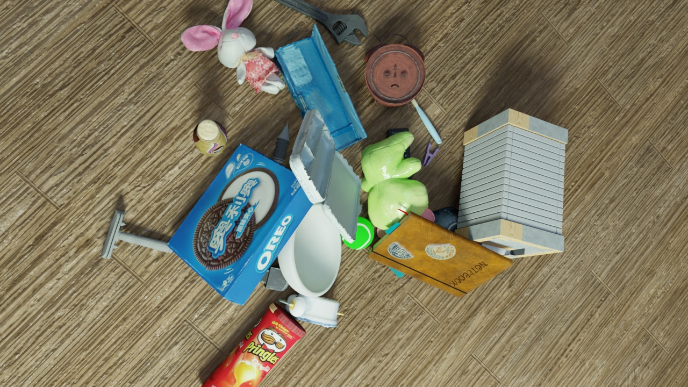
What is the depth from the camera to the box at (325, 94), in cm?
94.1
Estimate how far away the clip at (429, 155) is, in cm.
104.4
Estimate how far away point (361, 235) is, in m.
0.946
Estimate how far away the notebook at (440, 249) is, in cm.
97.5
